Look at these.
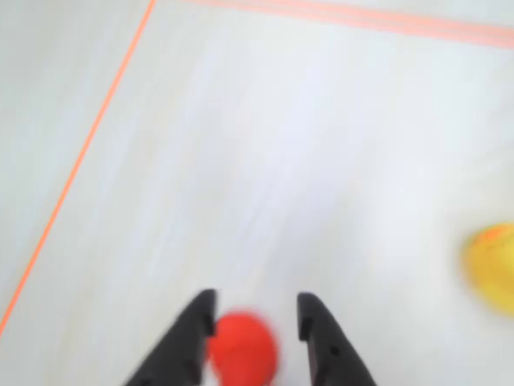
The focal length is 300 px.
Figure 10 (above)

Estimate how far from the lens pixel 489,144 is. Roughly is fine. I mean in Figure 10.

23 centimeters

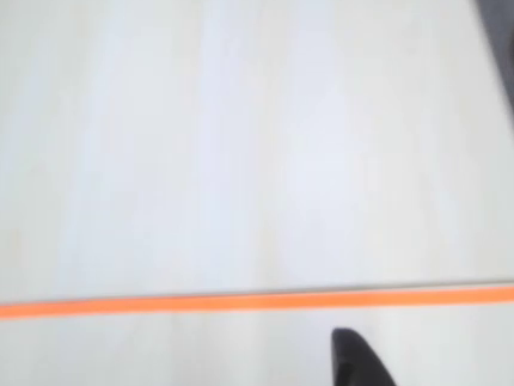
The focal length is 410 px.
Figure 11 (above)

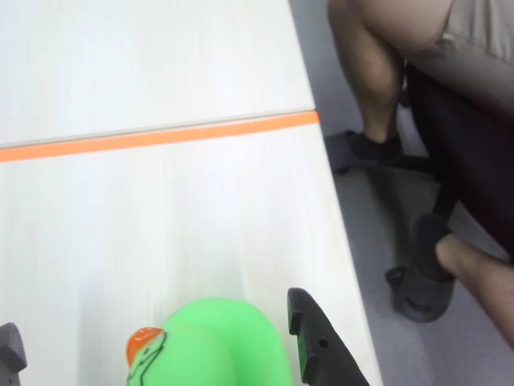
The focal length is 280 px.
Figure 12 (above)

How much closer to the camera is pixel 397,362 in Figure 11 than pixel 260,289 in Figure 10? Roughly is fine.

4 centimeters

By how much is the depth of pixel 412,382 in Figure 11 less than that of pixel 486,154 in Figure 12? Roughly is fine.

22 centimeters

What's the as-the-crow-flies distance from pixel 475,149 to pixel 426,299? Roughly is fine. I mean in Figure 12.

34 centimeters

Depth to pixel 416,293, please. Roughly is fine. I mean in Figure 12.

61 centimeters

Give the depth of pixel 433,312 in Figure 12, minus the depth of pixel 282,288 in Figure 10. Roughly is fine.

38 centimeters

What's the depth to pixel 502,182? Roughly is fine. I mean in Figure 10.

22 centimeters

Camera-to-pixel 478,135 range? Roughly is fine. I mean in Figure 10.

24 centimeters

